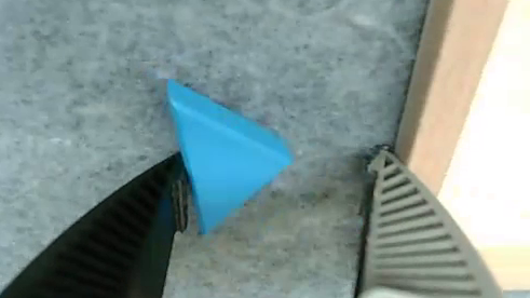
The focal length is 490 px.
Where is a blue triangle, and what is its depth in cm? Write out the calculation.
Pixel: (226, 154)
Endpoints: (180, 153), (267, 128)
Size in pixels = √((267 - 180)² + (153 - 128)²) = 91 px
True size ≈ 2.1 cm
Distance from the camera = focal length × true size / size in pixels = 490 × 2.1 / 91 = 11.3 cm
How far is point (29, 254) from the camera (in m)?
0.145
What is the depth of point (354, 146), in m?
0.120
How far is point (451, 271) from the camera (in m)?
0.081
